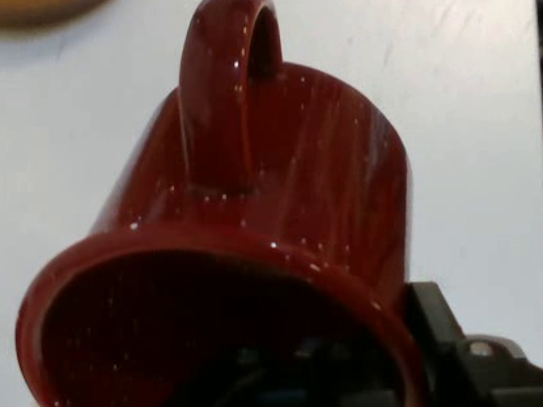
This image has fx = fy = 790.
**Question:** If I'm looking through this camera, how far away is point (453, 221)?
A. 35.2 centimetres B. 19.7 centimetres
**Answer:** A

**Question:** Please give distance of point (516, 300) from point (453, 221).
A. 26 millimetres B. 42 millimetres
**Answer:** B

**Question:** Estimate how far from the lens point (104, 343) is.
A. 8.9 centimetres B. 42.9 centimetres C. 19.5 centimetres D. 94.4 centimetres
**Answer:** C

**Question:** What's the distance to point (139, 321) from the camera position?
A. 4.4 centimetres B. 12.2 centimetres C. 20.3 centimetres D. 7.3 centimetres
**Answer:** C

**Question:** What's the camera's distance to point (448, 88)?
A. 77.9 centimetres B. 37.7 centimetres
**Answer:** B

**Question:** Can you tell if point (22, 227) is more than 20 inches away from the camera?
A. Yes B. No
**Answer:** B

